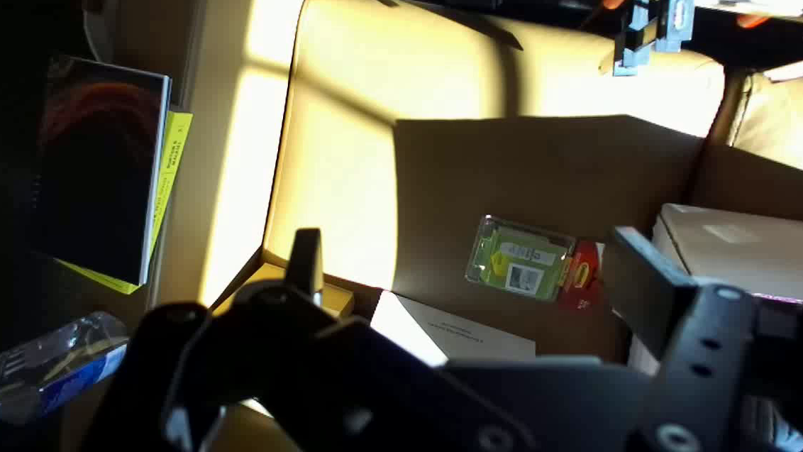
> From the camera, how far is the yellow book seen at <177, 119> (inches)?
21.1
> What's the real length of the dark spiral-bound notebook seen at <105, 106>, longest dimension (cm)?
21.9
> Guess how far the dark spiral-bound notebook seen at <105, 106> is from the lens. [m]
0.532
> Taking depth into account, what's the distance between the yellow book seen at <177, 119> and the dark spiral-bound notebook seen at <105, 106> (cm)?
7.4
